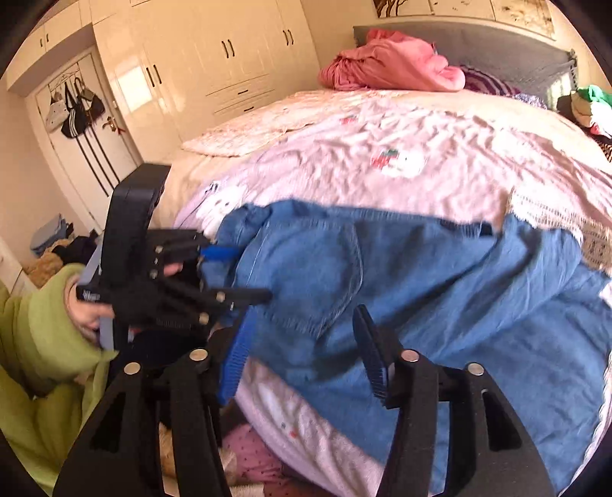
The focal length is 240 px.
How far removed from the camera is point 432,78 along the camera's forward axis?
826 mm

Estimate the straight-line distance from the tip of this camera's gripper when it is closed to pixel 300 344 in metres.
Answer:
0.06

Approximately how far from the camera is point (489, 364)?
10.8 cm

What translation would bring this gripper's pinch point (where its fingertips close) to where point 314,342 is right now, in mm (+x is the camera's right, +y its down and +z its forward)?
(7, 33, 39)

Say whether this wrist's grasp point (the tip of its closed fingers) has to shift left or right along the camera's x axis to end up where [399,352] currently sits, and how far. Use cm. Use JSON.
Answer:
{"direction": "right", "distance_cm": 3.4}

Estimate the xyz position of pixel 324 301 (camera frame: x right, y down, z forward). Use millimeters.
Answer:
(16, 41, 186)

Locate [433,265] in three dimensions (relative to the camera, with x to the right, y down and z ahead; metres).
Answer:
(0.088, 0.009, 0.142)

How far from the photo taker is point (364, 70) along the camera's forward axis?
3.626 feet

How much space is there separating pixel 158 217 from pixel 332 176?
16.78 inches

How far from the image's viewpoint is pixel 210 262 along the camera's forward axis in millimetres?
231

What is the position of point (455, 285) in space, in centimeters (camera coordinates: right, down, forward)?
(10.5, 2.4, 13.8)

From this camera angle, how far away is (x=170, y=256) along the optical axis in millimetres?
205

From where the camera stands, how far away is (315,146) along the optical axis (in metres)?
0.43

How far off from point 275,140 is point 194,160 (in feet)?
0.98

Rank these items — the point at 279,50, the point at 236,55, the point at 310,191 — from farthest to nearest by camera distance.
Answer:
the point at 279,50, the point at 236,55, the point at 310,191

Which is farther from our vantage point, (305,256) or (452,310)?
(305,256)

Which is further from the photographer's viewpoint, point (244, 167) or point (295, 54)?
point (295, 54)

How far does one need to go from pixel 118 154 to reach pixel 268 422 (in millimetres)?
2835

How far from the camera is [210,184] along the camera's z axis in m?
0.40

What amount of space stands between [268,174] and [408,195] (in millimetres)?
241

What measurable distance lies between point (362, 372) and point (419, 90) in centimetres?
136.6

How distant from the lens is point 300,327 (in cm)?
17.9

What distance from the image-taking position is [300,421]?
150 millimetres

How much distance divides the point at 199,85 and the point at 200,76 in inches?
3.74

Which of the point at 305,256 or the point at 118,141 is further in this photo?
the point at 118,141

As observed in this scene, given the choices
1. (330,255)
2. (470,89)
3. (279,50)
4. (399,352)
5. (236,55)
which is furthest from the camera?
(279,50)

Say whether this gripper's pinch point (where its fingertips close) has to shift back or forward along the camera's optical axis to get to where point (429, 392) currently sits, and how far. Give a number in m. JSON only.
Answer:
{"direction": "back", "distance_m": 0.076}
